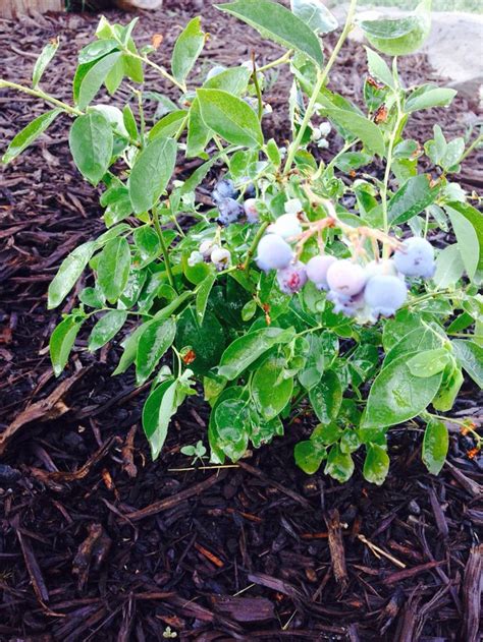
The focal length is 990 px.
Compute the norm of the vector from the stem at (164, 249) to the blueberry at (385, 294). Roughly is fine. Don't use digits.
one hundred seventy-seven millimetres
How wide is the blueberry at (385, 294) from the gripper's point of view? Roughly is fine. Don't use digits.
fifteen millimetres
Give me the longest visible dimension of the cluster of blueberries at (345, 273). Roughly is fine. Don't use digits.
sixty-one millimetres
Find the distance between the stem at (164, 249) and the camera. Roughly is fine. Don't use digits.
four hundred ninety-one millimetres
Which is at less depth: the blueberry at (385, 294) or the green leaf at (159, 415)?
the blueberry
